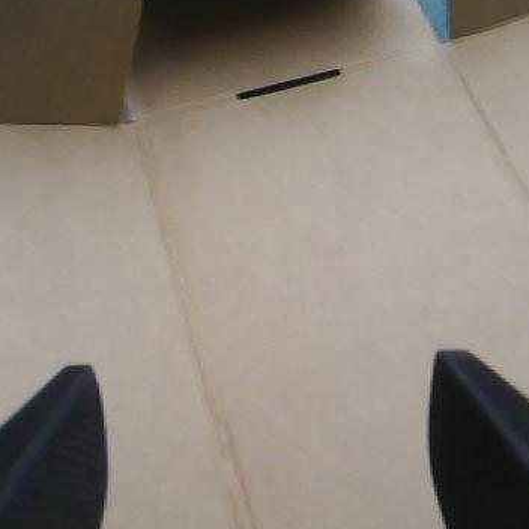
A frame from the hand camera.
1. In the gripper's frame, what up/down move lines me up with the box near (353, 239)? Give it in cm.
Down: 6.7 cm
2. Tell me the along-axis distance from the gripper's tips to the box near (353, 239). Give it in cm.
Approx. 23.4 cm
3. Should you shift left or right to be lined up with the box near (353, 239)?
Right
